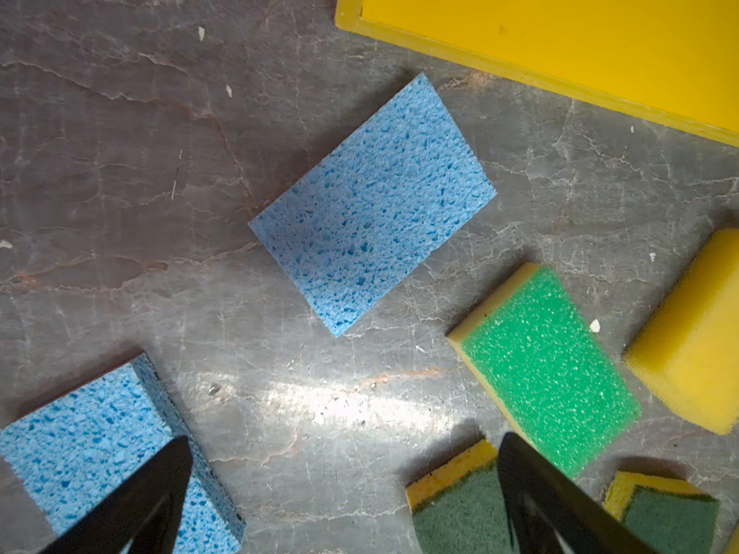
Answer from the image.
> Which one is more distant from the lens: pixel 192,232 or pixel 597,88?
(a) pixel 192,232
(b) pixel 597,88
b
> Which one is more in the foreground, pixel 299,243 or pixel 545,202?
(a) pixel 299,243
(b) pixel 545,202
a
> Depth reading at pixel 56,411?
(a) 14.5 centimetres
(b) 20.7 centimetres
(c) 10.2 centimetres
a
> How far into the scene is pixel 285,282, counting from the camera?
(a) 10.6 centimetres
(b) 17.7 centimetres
b
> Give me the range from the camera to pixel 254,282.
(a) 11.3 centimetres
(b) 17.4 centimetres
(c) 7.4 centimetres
b
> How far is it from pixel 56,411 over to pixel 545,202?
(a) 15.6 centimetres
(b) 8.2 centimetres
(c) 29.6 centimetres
c
